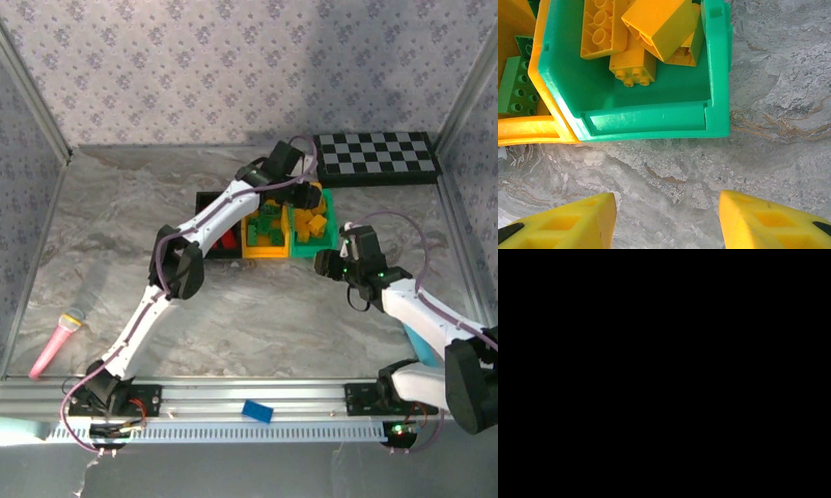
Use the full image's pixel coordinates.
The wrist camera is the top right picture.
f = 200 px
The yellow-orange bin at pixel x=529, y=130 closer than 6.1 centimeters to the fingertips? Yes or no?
no
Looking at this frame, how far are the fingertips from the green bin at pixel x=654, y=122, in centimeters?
About 6.1 centimeters straight-line.
